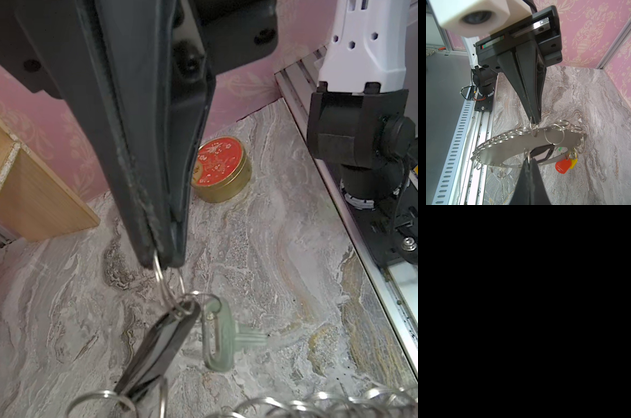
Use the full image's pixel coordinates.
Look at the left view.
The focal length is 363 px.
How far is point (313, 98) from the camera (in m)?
0.363
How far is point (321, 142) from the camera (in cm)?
37.1
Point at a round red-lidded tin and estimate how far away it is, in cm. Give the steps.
Pixel: (222, 166)
Opposite edges: (215, 203), (231, 136)
Apparent size = sqrt((231 - 215)^2 + (203 - 136)^2) = 69 px
Actual size ≈ 10.5 cm
Depth = focal length * actual size / apparent size = 363 * 10.5 / 69 = 55.2 cm
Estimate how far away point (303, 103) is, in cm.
58.7
